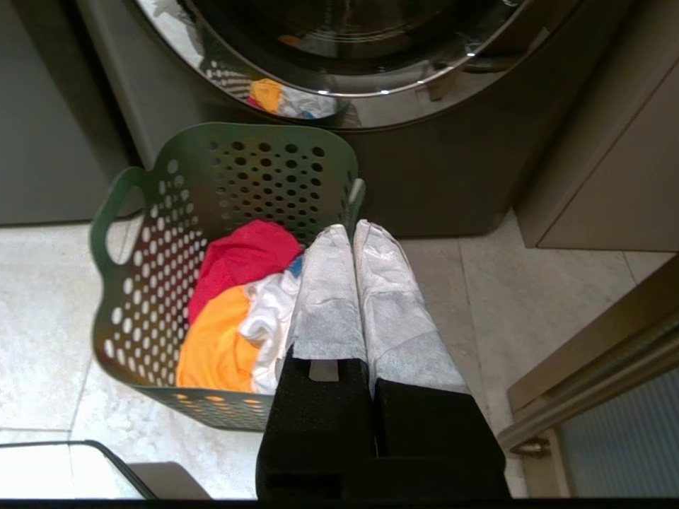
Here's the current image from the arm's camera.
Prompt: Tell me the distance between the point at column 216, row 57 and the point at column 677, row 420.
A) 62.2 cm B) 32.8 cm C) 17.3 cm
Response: A)

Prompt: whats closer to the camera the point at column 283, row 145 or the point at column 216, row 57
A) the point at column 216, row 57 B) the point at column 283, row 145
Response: A)

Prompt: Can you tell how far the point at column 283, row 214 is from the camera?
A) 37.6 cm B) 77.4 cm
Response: B)

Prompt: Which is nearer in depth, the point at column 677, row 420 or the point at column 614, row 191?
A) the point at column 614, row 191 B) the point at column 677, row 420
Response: B)

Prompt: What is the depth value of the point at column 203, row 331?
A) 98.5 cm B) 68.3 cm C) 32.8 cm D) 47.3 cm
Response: B)

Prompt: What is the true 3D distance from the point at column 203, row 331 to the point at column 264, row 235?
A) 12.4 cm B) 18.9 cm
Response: B)

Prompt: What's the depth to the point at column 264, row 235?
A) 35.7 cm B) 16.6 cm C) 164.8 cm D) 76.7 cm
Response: D)

